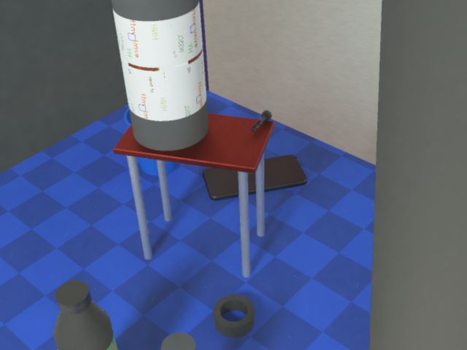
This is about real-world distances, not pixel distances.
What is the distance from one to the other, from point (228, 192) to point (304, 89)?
2.033 meters

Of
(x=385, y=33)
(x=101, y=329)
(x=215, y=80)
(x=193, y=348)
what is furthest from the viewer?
(x=215, y=80)

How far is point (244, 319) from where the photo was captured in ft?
2.386

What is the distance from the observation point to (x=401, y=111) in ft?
0.704

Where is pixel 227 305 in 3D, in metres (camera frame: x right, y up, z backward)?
(-0.007, -0.154, -0.754)

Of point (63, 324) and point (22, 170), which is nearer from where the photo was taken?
point (63, 324)

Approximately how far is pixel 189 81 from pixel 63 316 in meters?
0.268

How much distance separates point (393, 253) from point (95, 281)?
23.99 inches

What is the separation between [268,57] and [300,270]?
95.47 inches

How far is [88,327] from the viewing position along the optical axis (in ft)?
1.925

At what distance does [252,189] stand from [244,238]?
17.2 centimetres

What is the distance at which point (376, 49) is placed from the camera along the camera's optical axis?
10.349 feet

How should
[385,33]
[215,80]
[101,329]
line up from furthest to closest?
[215,80] > [101,329] > [385,33]

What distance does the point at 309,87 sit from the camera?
114.21 inches

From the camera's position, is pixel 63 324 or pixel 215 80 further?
pixel 215 80

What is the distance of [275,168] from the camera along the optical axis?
0.963m

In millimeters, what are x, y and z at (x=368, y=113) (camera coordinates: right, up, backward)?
(572, 260, -2713)

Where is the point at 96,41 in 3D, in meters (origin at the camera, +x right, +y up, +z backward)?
(-0.268, 0.261, -1.259)

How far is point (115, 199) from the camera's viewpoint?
0.933m

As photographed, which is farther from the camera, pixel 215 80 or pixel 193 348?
pixel 215 80

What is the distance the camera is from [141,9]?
615 mm

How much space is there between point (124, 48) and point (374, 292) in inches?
17.54

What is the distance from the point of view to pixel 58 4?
1.159 metres
